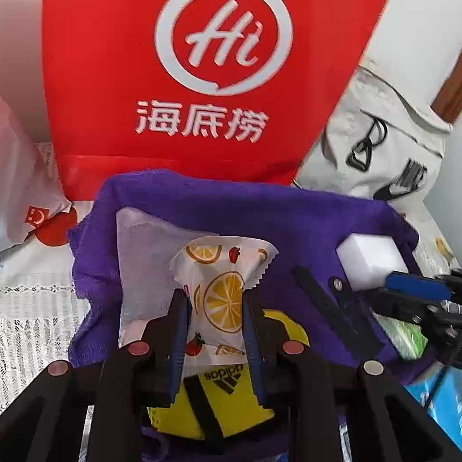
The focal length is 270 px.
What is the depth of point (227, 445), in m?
0.109
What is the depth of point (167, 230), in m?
0.208
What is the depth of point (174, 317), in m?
0.094
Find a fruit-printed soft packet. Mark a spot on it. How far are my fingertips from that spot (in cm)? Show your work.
Where the fingertips would meet: pixel (213, 299), depth ≈ 13.1 cm
Fruit-printed soft packet: pixel (214, 268), depth ≈ 12.3 cm
Ahead = object depth - fingertip depth = 12.3 - 13.1 = -0.8 cm
Right of the fingertips ≈ 0.1 cm
Down from the fingertips ≈ -1.7 cm
Total distance = sqrt(ahead^2 + right^2 + down^2) = sqrt((-0.8)^2 + 0.1^2 + (-1.7)^2) = 1.9 cm
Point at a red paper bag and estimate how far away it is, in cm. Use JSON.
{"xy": [207, 54], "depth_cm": 13.8}
